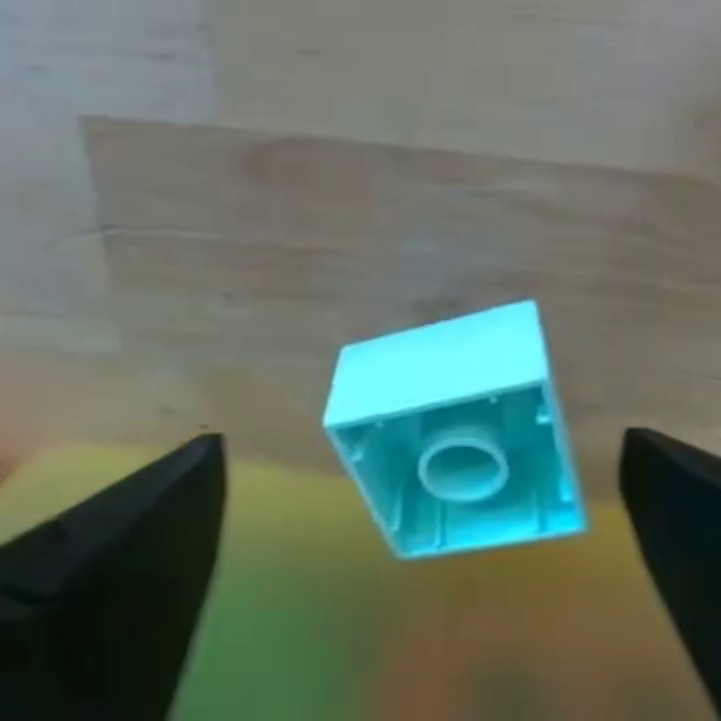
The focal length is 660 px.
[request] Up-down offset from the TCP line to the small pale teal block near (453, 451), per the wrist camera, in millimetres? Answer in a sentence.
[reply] Jog 8 mm up.
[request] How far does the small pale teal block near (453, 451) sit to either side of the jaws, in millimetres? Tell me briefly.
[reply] Probably 1 mm to the right.
